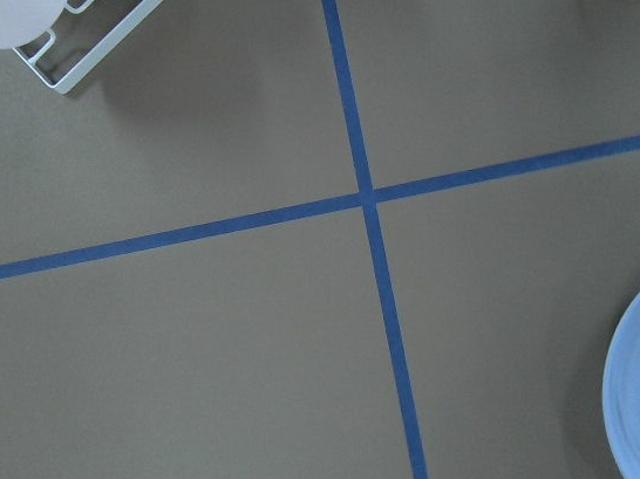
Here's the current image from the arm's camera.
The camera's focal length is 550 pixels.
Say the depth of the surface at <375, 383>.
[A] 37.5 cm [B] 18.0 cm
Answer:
A
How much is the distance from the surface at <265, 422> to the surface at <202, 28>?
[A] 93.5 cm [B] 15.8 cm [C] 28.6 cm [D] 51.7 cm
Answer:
C
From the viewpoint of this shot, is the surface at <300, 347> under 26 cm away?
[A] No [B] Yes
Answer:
A
